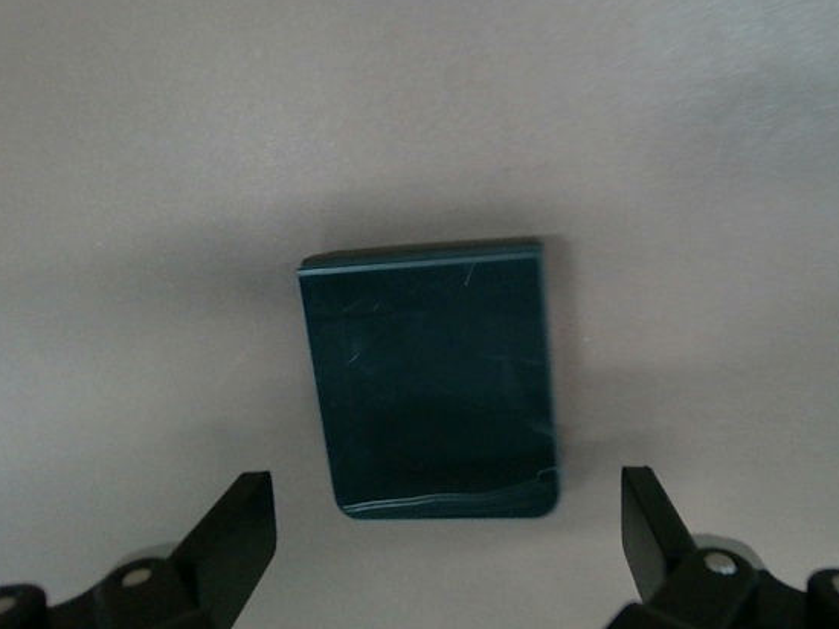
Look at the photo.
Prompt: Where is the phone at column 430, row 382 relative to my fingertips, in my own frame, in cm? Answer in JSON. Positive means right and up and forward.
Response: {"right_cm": -0.5, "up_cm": 2.5, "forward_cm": 1.0}

